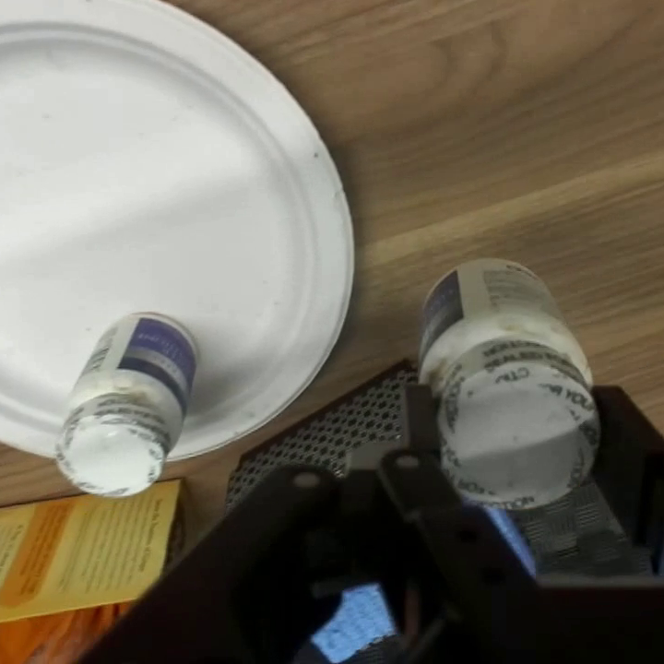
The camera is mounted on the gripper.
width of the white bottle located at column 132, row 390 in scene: 1.7 inches
